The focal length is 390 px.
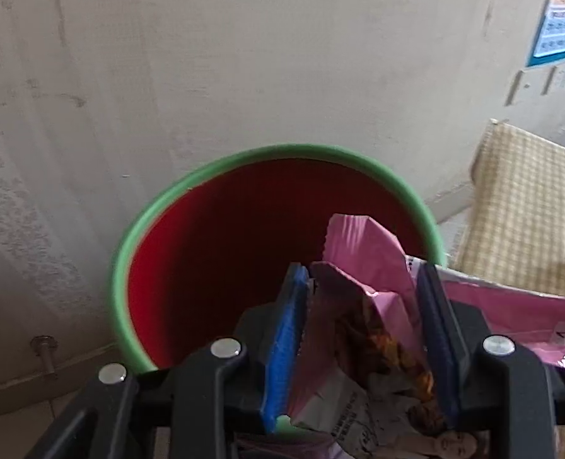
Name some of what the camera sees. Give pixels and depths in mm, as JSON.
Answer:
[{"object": "crumpled pink snack bag", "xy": [367, 348], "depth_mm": 109}]

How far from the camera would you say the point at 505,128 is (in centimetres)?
41.1

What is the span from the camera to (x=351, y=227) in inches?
4.84

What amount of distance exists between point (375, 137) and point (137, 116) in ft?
1.20

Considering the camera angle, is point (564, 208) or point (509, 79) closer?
point (564, 208)

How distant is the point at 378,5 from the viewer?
0.41 meters

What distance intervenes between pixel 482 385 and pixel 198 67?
387 mm

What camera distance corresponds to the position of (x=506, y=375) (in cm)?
6.5

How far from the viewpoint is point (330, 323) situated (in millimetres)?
117

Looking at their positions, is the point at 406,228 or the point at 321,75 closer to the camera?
the point at 406,228

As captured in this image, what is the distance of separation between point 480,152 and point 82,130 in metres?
0.45

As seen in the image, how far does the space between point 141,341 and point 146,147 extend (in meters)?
0.24

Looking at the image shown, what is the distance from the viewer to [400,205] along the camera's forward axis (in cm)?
29.4

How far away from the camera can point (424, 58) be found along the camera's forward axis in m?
0.51

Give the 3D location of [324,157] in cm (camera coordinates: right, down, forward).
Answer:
(3.6, -6.3, 33.3)

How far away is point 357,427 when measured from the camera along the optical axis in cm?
11.1

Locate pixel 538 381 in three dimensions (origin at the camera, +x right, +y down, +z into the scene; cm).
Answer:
(4.8, 3.2, 6.0)

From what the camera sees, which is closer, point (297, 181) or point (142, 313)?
point (142, 313)
